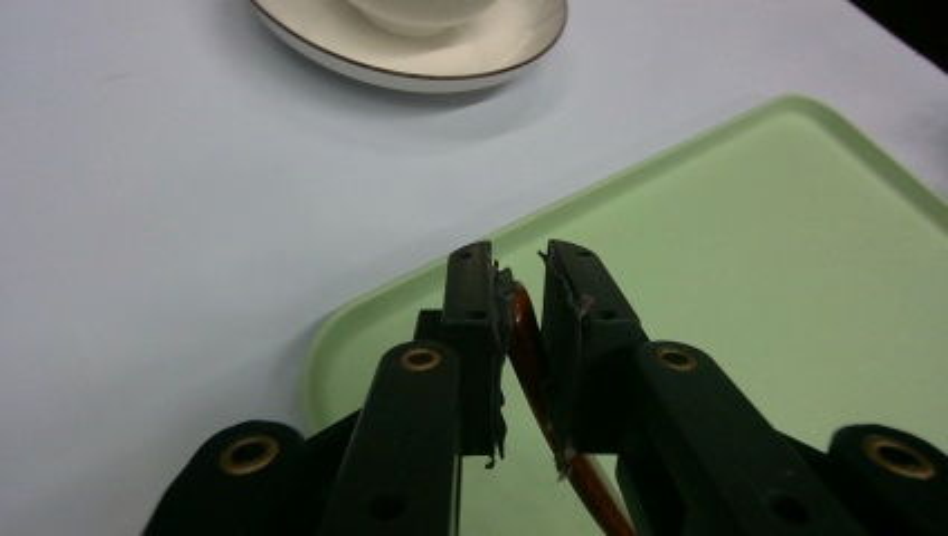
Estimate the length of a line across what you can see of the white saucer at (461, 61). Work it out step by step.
Physical size ≈ 12.9 cm
Edges: (291, 46), (551, 46)
Size in the image = 551 − 291 = 260 px
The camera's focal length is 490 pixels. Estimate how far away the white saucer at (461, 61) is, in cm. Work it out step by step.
Distance from the camera = focal length × physical size ÷ size in the image = 490 × 12.9 ÷ 260 = 24.3 cm
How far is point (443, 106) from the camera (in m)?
0.259
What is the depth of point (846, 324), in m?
0.246
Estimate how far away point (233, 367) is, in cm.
16.8
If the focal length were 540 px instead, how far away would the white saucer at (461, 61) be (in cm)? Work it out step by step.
Distance from the camera = focal length × physical size ÷ size in the image = 540 × 12.9 ÷ 260 = 26.8 cm
